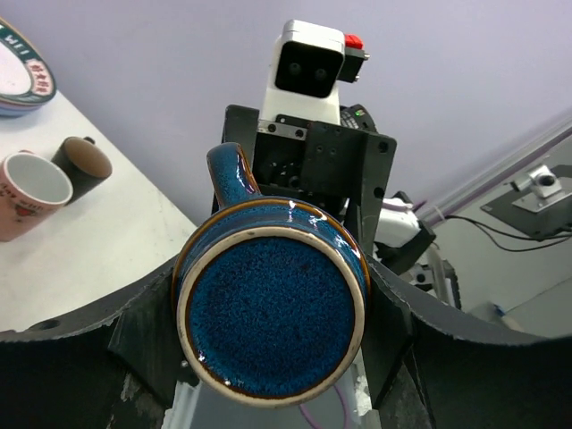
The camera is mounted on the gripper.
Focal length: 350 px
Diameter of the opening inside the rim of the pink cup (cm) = 6.3
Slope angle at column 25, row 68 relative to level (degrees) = 21
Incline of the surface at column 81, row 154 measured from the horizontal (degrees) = 3
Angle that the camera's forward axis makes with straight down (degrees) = 74
